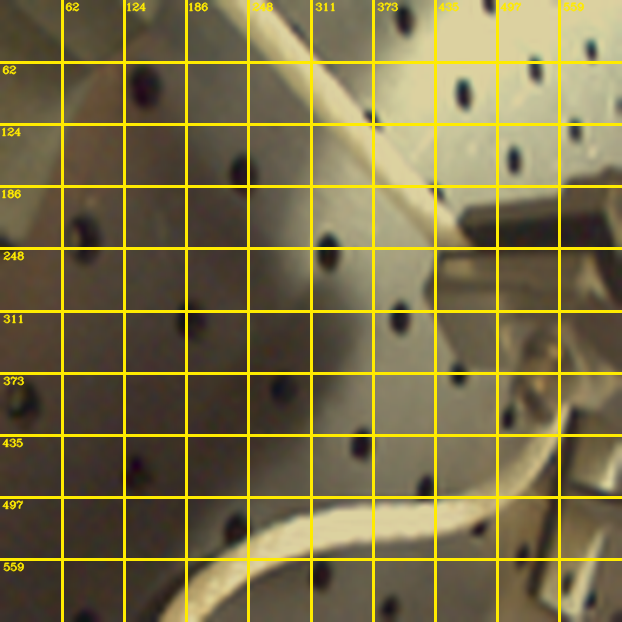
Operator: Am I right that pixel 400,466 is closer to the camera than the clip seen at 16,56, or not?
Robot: no
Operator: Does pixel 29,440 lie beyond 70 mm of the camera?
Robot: yes
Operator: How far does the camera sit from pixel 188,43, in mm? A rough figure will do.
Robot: approx. 130 mm
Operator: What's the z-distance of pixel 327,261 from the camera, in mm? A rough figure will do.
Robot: approx. 161 mm
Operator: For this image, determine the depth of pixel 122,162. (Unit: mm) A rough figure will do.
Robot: approx. 124 mm
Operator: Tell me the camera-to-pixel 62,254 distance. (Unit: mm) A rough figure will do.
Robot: approx. 118 mm
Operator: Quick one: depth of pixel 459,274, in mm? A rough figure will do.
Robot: approx. 125 mm
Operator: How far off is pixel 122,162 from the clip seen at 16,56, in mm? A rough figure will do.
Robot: approx. 25 mm
